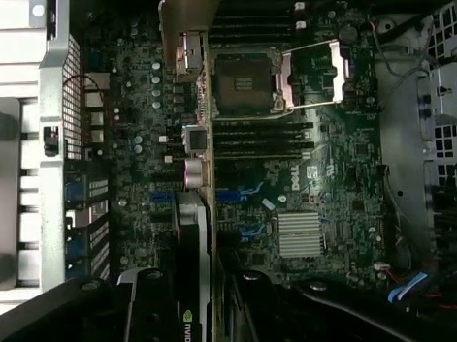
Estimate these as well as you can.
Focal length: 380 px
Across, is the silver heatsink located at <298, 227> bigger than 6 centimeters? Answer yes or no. no
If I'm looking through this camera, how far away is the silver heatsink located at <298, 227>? roughly 39 centimeters
